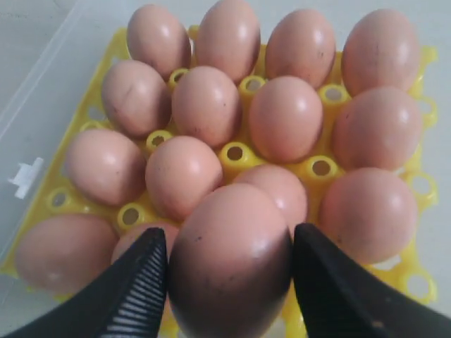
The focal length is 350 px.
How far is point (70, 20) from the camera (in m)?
0.251
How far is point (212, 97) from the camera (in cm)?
18.7
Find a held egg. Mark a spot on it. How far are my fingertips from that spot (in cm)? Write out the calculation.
Where the fingertips would meet: pixel (228, 252), depth ≈ 12.0 cm
Held egg: pixel (229, 261), depth ≈ 9.8 cm
Forward = object depth - fingertip depth = 9.8 - 12.0 = -2.2 cm
Right of the fingertips ≈ 0.0 cm
Down from the fingertips ≈ -0.4 cm
Straight-line distance = sqrt(forward^2 + right^2 + down^2) = sqrt((-2.2)^2 + 0.0^2 + (-0.4)^2) = 2.2 cm
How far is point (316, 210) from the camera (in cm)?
17.3
